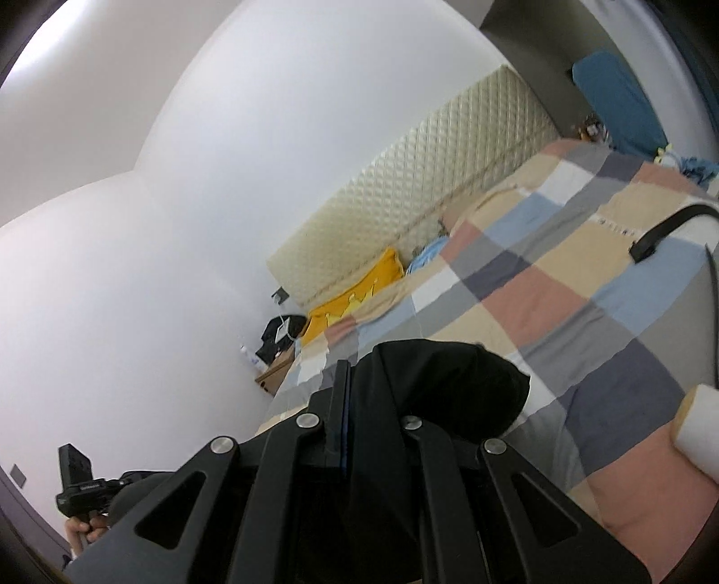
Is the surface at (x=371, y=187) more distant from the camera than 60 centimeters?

Yes

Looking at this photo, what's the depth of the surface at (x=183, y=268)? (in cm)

163.6

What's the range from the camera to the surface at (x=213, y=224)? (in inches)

64.6

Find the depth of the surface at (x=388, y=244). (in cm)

135.2

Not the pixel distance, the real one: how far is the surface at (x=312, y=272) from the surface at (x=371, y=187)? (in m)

0.574

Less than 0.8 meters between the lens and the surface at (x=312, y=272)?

No

